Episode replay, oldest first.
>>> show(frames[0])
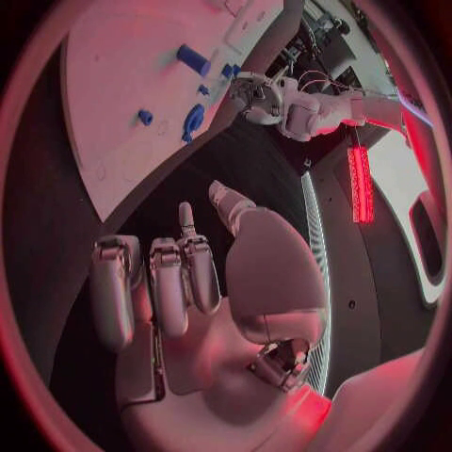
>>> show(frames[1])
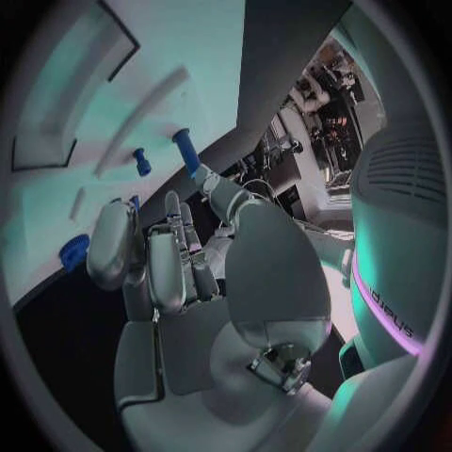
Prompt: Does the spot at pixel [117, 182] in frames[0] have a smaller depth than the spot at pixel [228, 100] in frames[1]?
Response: No

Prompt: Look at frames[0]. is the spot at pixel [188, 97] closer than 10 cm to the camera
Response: No

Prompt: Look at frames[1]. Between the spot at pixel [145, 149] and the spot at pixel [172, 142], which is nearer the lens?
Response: The spot at pixel [145, 149]

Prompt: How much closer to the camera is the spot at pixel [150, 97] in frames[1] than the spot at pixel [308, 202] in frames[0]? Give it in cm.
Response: 220.4 cm

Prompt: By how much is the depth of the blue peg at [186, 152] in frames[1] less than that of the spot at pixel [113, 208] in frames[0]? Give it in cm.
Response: 5.3 cm

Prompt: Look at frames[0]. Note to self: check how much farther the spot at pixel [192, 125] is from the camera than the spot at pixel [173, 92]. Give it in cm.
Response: 11.6 cm

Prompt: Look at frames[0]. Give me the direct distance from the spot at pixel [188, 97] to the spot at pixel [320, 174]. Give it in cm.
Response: 314.4 cm

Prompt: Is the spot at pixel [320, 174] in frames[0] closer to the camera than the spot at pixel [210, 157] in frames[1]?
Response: No

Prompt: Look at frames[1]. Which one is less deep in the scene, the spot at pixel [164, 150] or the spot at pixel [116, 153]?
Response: The spot at pixel [116, 153]

